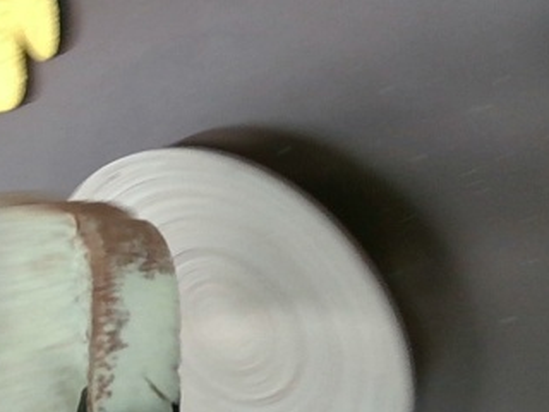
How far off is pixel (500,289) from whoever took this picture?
394 mm.
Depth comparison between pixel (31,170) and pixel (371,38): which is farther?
Pixel (31,170).
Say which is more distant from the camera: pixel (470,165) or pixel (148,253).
Pixel (470,165).
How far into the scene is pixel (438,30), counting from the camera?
365 mm.
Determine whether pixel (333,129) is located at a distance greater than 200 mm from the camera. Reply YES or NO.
YES.
